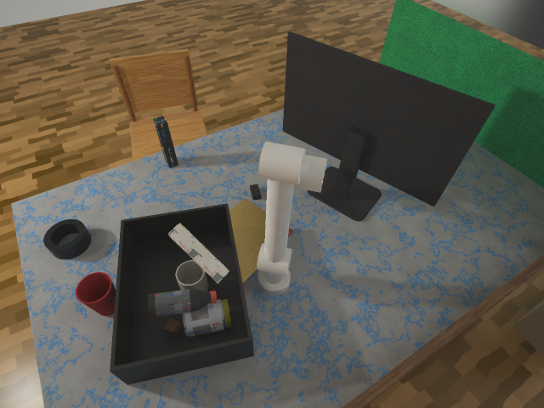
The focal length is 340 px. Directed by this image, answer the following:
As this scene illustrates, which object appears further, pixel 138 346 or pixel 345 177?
pixel 345 177

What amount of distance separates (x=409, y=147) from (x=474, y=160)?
0.577 meters

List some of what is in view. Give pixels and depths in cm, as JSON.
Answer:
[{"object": "cup", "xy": [96, 291], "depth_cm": 89.7}, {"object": "jar", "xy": [207, 319], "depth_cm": 82.6}, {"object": "monitor", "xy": [376, 125], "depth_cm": 93.9}, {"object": "bottle", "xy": [178, 302], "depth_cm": 79.4}]

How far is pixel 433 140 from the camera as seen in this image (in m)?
0.860

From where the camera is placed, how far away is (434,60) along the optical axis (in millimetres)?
1401

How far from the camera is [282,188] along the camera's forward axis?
673 millimetres

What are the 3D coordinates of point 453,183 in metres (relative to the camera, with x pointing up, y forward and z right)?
(0.075, 1.236, 0.657)

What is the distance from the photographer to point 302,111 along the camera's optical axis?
3.544ft

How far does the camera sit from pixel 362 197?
1170mm

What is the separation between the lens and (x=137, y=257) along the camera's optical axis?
101.2 cm

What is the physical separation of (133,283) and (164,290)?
0.289ft

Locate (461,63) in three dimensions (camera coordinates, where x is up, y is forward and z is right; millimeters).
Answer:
(540, 1311, 726)

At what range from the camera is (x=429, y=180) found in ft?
3.082

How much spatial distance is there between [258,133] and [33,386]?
154.5cm

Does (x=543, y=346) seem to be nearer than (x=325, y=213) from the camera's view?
No

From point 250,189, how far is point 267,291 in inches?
15.45

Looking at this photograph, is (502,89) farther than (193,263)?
Yes

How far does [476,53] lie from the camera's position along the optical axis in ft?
4.092
